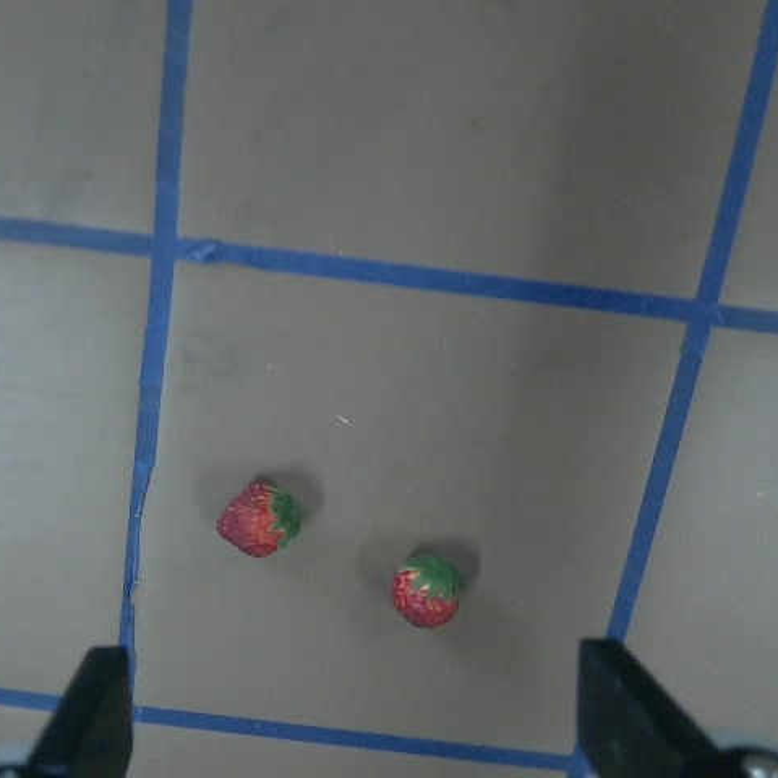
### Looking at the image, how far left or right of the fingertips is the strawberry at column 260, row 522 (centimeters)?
left: 2.8 centimeters

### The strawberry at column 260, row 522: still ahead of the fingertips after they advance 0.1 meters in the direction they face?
yes

